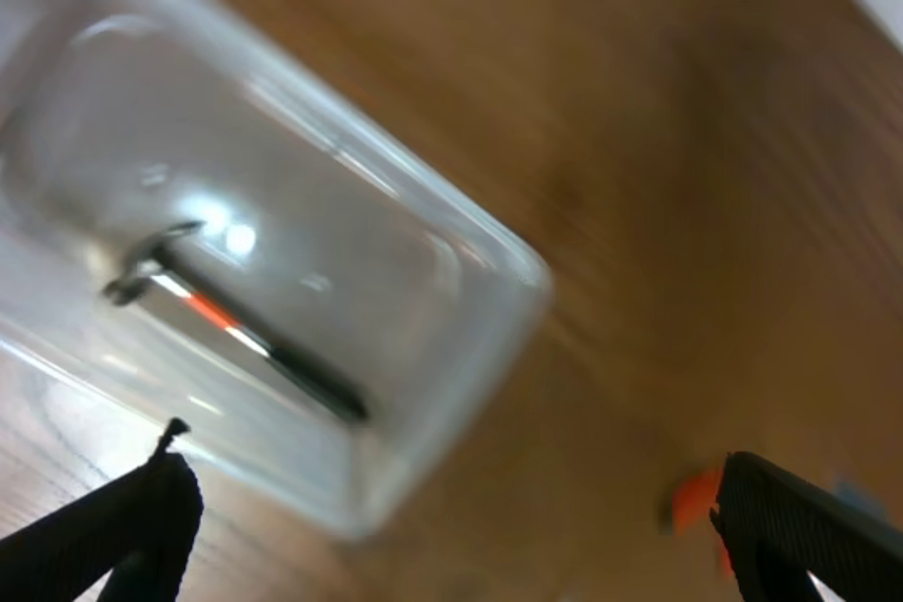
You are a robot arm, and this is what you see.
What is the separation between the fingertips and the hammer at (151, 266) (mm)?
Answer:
~324 millimetres
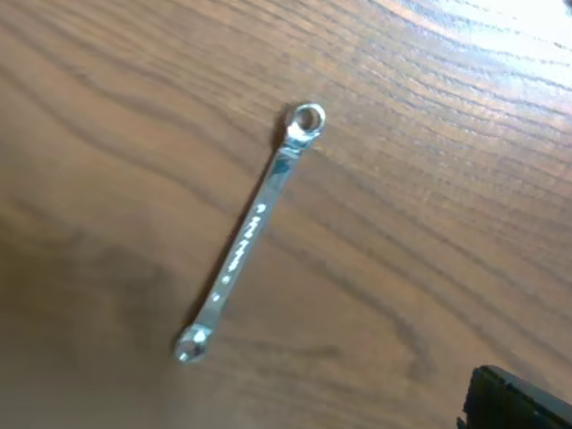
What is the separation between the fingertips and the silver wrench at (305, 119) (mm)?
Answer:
~171 millimetres
